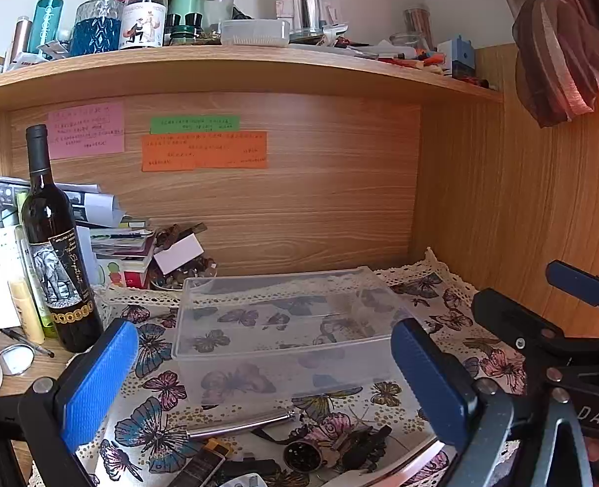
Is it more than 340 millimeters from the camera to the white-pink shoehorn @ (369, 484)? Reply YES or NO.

NO

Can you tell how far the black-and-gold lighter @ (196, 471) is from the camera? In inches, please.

Estimated at 7.2 inches.

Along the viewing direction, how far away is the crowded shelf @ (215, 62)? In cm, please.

I'd estimate 24.6 centimeters.

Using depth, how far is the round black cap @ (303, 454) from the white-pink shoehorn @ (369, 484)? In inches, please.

I'd say 2.9 inches.

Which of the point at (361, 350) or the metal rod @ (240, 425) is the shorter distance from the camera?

Closer: the metal rod @ (240, 425)

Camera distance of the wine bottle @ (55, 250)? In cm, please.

Around 25.7 centimeters.

